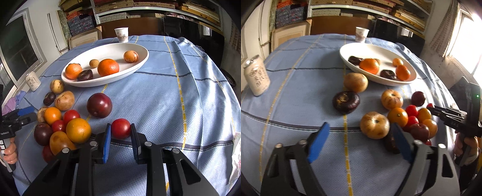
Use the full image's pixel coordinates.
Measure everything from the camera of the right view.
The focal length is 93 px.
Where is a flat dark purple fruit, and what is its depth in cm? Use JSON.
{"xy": [346, 101], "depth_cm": 15.3}
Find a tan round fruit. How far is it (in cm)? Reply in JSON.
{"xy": [375, 124], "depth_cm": 12.6}
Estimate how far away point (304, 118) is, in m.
0.134
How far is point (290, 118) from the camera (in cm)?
12.6
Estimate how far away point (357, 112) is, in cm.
16.6
